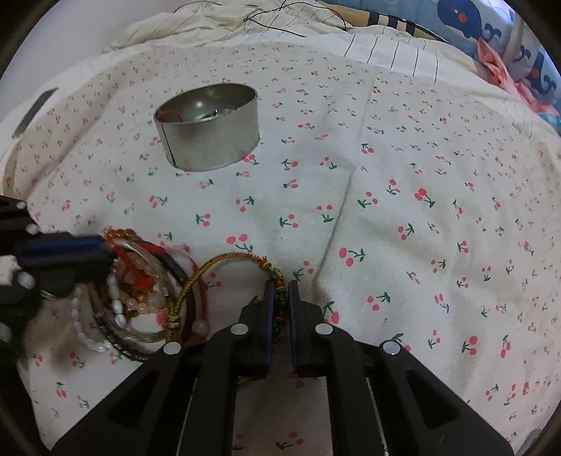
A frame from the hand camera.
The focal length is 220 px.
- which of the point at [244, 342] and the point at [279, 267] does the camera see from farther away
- That would be the point at [279, 267].
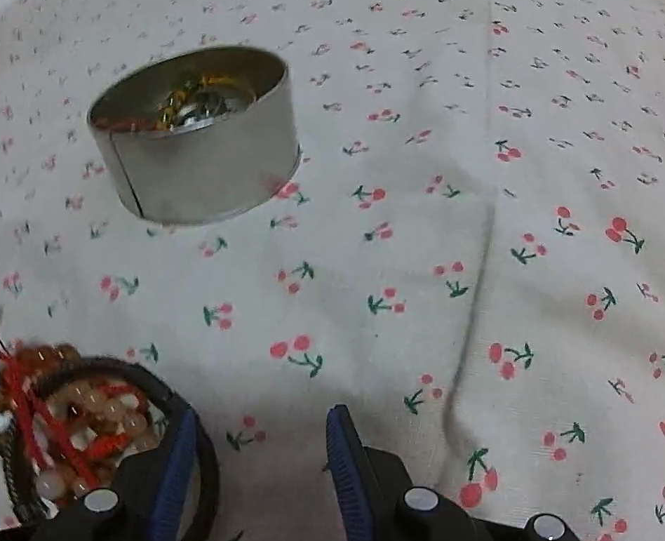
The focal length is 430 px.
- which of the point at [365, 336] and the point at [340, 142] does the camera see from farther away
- That would be the point at [340, 142].
